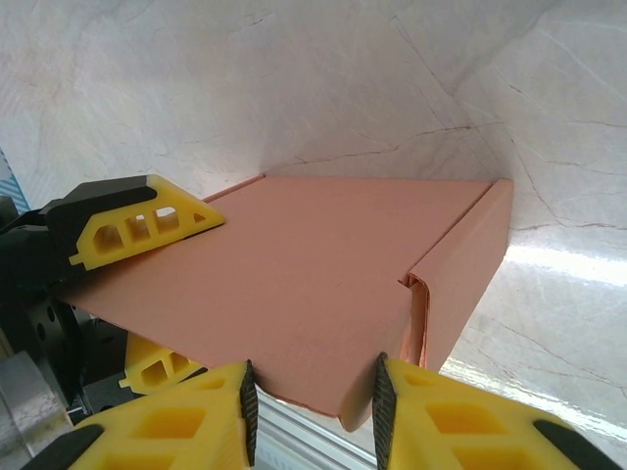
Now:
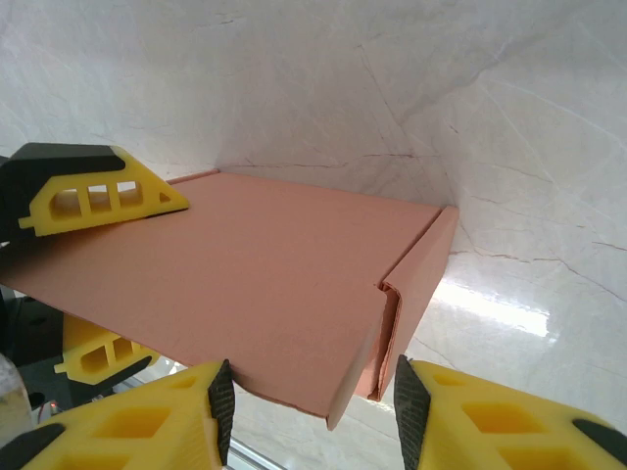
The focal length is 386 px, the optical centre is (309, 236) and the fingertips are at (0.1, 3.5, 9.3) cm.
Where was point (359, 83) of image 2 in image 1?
[399, 57]
